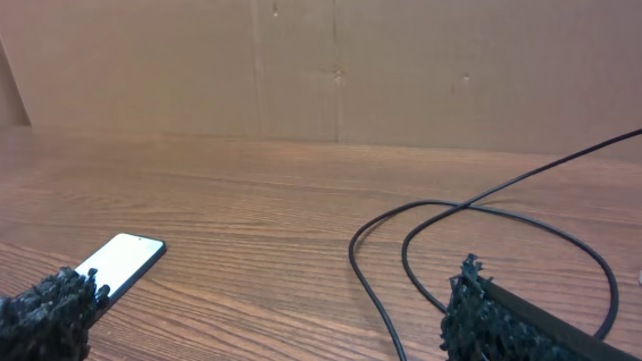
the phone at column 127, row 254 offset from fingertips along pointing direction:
0.26 m
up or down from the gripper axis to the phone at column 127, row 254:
down
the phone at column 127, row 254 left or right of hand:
left
